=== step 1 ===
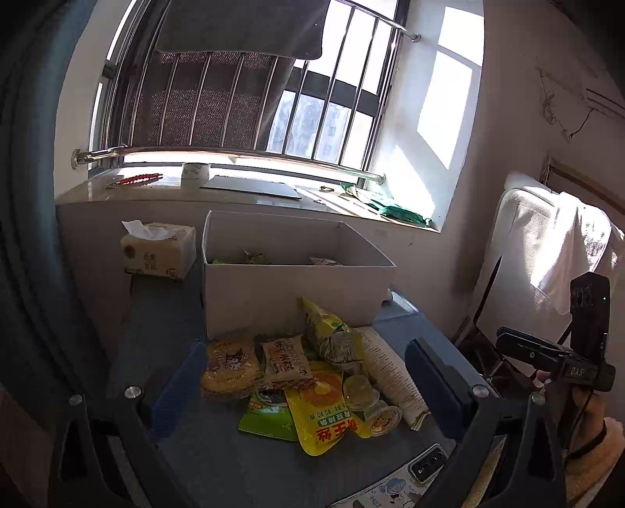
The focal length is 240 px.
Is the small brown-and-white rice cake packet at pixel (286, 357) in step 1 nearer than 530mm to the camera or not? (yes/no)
Yes.
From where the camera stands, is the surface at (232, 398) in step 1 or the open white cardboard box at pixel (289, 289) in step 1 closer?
surface at (232, 398) in step 1
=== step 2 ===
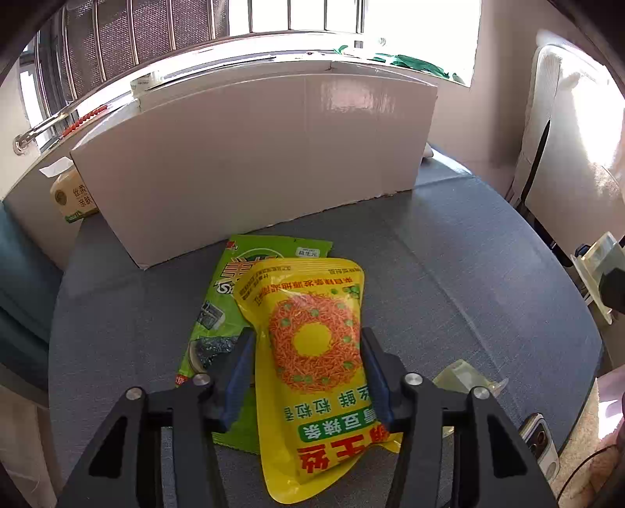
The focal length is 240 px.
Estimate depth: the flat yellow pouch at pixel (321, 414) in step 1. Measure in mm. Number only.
223
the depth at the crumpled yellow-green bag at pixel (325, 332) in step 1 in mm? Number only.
274
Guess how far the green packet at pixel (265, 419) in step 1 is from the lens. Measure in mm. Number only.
216
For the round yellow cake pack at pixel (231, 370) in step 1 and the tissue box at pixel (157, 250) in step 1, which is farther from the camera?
tissue box
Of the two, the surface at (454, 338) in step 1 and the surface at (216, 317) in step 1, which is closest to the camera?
surface at (216, 317) in step 1
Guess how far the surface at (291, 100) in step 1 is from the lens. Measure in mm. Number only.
790
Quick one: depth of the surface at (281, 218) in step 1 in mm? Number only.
469
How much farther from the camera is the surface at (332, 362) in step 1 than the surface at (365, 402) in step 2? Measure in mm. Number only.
181
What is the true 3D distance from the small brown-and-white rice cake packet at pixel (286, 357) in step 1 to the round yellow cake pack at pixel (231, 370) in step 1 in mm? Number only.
68
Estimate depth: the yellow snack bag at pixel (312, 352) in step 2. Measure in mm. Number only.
106
